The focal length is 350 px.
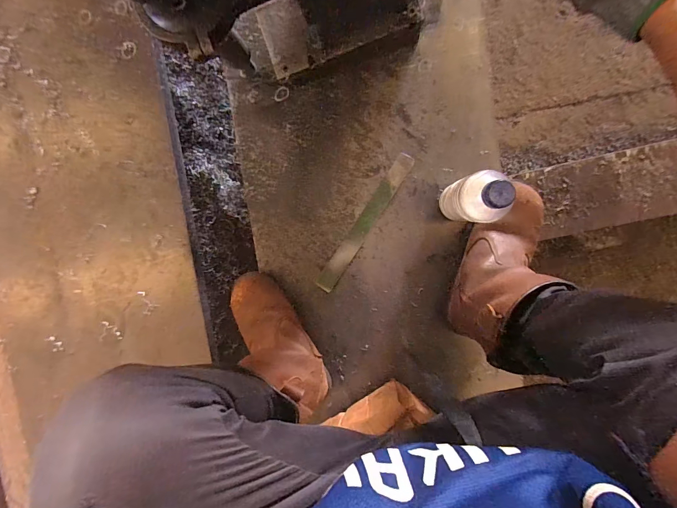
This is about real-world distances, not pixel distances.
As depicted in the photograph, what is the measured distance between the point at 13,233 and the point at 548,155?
1654mm

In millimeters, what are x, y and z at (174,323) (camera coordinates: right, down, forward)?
(-315, 134, 677)

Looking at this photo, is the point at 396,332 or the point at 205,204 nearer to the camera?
the point at 396,332

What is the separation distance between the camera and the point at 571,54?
124.3cm

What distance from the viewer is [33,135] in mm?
660

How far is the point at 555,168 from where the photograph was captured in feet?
3.287

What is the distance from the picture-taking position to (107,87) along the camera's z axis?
651 mm

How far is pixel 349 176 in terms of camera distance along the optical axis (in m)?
0.631

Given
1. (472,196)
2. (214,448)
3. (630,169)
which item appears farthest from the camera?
(630,169)

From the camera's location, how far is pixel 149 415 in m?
0.246

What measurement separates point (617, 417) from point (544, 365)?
0.405 feet

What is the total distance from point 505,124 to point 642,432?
52.36 inches

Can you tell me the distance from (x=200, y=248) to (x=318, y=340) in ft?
1.756

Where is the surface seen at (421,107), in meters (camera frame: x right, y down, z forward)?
(0.143, -0.250, 0.601)

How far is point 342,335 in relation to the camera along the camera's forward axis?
2.175 ft

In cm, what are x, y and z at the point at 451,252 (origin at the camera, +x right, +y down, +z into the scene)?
(19.6, -0.3, 61.3)

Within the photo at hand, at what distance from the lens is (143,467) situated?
23.4 cm

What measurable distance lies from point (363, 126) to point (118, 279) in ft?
1.783

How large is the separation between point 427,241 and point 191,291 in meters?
0.448

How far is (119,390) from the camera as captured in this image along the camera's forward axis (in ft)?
0.823

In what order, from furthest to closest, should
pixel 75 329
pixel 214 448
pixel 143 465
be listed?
pixel 75 329 > pixel 214 448 > pixel 143 465

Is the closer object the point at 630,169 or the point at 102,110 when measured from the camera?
the point at 102,110

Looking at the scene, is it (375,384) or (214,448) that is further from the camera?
(375,384)
